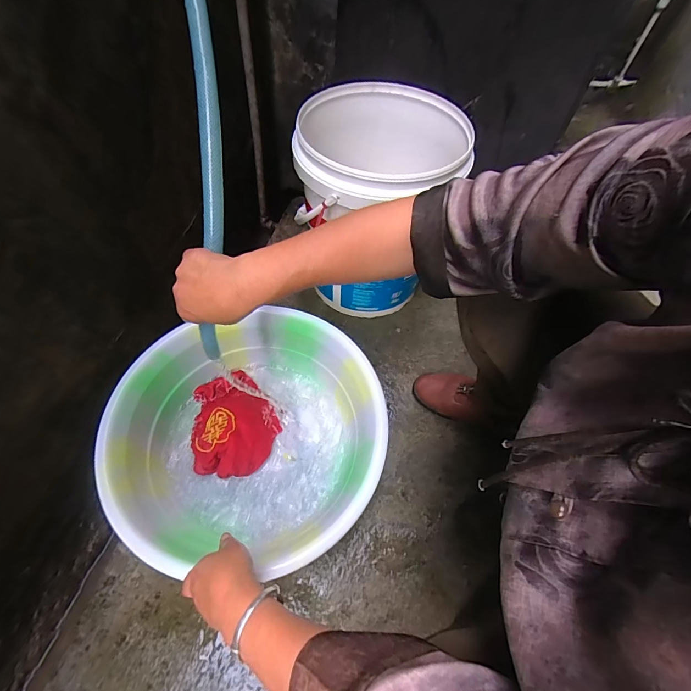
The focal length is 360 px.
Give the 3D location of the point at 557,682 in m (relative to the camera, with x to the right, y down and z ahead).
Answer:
(0.109, 0.174, 0.187)

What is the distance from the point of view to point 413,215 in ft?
1.101

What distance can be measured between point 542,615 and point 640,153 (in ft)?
0.892

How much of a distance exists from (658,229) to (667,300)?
0.039 m

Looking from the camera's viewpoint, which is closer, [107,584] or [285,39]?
[107,584]

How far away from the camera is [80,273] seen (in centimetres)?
49.7

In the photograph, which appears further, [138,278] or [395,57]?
[395,57]

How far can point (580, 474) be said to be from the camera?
22.0 centimetres

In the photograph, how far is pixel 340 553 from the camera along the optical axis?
575mm

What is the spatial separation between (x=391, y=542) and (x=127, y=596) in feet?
1.333

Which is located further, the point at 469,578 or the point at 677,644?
the point at 469,578

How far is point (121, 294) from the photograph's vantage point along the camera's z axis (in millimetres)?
579

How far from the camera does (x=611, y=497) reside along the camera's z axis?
0.206m

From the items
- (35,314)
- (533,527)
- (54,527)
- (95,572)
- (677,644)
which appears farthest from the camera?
(95,572)

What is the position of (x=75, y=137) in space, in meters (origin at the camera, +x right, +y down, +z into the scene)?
(-0.388, -0.298, 0.517)

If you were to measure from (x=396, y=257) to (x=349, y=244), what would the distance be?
4.7 cm

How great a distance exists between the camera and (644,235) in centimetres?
20.5

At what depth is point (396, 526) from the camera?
602 millimetres

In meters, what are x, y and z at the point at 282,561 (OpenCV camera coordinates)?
(-0.079, 0.266, 0.443)

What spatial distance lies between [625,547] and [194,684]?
0.577m

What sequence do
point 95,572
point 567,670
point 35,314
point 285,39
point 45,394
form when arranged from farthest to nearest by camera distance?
point 285,39 → point 95,572 → point 45,394 → point 35,314 → point 567,670

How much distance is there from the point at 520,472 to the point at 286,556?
0.324 m

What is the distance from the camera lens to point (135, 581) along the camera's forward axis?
54.3 centimetres
